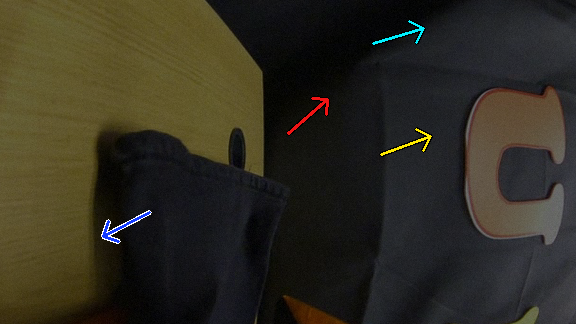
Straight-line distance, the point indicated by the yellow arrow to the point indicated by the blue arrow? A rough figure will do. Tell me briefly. Approximately 0.43 meters.
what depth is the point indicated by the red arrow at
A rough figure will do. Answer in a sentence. The point indicated by the red arrow sits about 0.44 meters away.
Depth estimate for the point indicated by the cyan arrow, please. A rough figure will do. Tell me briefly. About 0.43 meters.
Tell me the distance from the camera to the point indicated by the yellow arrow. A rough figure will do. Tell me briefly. Estimated at 0.42 meters.
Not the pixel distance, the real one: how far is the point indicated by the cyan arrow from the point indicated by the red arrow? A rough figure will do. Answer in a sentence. I'd say 0.23 meters.
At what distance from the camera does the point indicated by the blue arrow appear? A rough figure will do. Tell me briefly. 0.11 meters.
